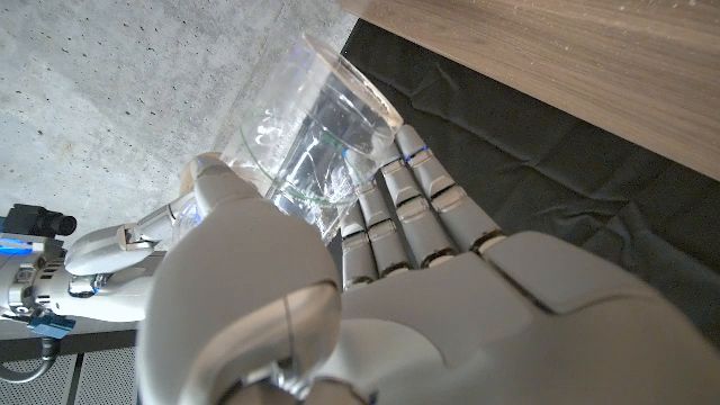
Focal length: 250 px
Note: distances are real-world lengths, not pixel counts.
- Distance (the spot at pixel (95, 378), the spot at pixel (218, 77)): 1.226 meters
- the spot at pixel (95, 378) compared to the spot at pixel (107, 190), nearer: the spot at pixel (107, 190)
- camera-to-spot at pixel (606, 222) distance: 0.308 meters
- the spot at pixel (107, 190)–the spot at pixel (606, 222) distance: 1.205 meters
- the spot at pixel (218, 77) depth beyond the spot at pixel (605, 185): 0.426 meters
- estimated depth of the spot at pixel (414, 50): 0.613 meters
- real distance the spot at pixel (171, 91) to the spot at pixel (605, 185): 0.973 meters
